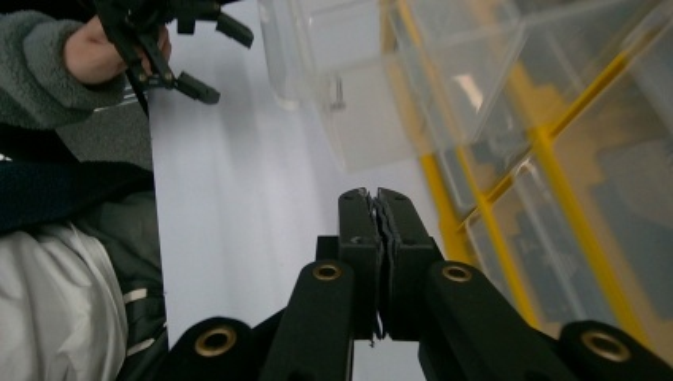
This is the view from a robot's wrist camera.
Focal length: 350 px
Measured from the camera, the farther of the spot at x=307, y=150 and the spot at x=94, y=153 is the spot at x=94, y=153.
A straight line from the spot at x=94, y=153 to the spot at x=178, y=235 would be 116 cm long.
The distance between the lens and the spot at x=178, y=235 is 40 cm.
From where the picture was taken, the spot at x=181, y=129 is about 45 cm away.
